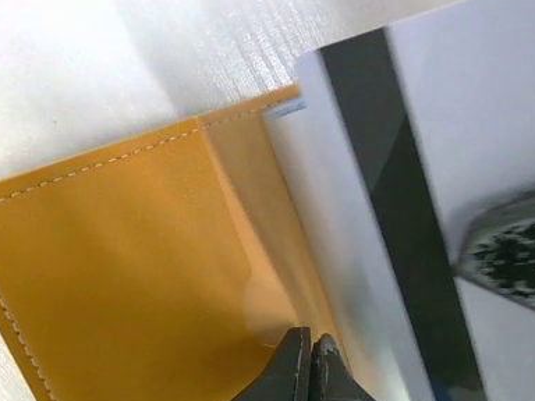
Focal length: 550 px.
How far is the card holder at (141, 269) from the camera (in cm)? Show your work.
True size ≈ 7.3 cm
Opposite edges: (2, 336), (304, 237)
Apparent size = √((304 − 2)² + (336 − 237)²) = 318 px
Depth = focal length × true size ÷ apparent size = 550 × 7.3 ÷ 318 = 12.6 cm
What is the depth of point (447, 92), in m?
0.09
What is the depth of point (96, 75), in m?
0.13
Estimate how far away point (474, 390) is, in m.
0.12
